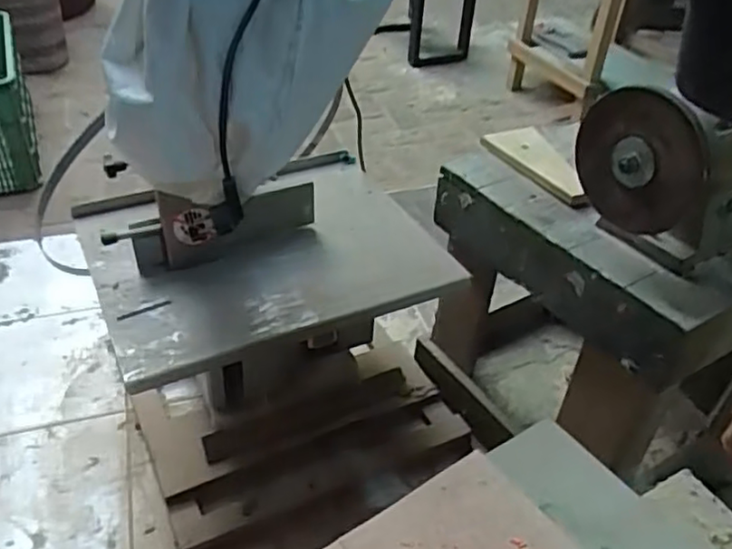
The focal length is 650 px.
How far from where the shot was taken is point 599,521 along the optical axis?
0.416 m

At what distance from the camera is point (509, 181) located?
92.3 cm

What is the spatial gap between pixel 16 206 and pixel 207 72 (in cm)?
132.7

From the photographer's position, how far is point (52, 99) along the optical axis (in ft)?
7.791

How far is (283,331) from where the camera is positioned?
79.9 cm

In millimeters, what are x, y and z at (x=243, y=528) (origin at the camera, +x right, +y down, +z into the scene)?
(-181, 375, 959)

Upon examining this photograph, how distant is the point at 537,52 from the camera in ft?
7.367

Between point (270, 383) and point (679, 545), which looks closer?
point (679, 545)

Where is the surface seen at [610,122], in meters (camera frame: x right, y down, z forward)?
(0.260, -0.162, 0.706)

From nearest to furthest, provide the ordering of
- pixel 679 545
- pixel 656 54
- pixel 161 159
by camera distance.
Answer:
pixel 679 545 < pixel 161 159 < pixel 656 54

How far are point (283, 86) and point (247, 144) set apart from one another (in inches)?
2.77

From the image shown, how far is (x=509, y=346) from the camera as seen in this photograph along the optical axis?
1314mm

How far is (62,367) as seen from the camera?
1.229 m

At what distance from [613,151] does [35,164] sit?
170.8cm

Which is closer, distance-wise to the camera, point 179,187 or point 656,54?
point 179,187

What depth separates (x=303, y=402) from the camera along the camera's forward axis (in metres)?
1.089

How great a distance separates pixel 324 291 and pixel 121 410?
1.747ft

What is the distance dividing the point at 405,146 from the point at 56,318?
3.784 feet

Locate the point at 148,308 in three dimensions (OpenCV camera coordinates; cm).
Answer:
(-27.5, 4.3, 81.8)

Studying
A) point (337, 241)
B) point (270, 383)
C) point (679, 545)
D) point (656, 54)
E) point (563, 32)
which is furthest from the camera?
point (656, 54)

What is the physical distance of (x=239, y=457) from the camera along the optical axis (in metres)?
1.031

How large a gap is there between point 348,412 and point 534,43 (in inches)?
63.46

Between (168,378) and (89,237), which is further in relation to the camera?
(89,237)
